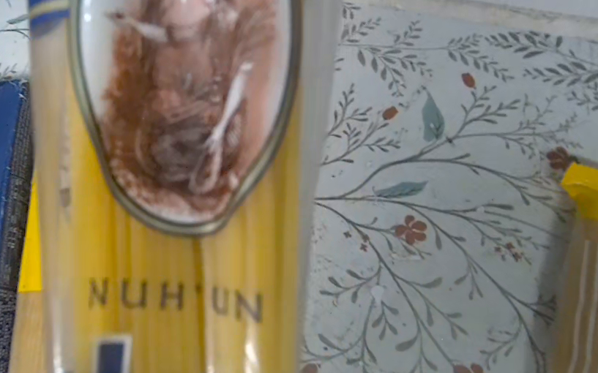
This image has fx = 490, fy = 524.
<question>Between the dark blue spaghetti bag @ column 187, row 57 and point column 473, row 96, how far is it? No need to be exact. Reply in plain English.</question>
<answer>A string stretched from point column 473, row 96 to the dark blue spaghetti bag @ column 187, row 57 would measure 287 mm.</answer>
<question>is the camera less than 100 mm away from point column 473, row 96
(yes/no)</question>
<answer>no</answer>
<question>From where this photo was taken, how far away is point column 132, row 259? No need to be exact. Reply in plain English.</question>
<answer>From the viewpoint of this photo, point column 132, row 259 is 65 mm away.</answer>
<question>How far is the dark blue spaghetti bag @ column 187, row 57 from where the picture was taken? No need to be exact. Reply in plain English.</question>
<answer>Judging by eye, the dark blue spaghetti bag @ column 187, row 57 is 68 mm from the camera.</answer>
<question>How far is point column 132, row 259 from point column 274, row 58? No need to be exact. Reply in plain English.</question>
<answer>Taking depth into account, point column 132, row 259 and point column 274, row 58 are 33 mm apart.</answer>
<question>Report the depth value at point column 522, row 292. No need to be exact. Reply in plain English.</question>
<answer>The photo places point column 522, row 292 at a depth of 298 mm.</answer>
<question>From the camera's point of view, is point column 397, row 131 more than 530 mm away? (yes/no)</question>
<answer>no</answer>
